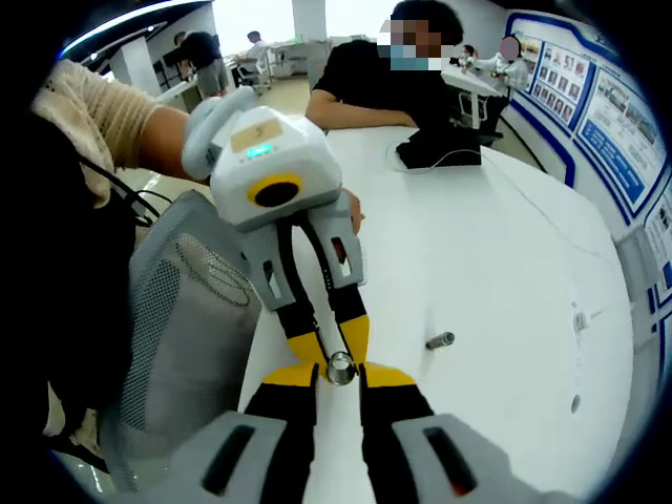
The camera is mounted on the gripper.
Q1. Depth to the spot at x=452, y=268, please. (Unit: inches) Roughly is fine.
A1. Around 12 in.

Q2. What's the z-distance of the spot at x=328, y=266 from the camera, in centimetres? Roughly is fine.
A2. 15 cm or so.

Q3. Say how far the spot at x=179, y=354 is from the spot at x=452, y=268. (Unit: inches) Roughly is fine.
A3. Estimated: 15 in.

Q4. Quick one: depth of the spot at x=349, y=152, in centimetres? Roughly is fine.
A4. Close to 44 cm.

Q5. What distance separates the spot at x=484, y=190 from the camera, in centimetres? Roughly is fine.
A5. Estimated at 39 cm.

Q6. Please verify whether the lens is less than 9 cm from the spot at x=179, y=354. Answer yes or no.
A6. No

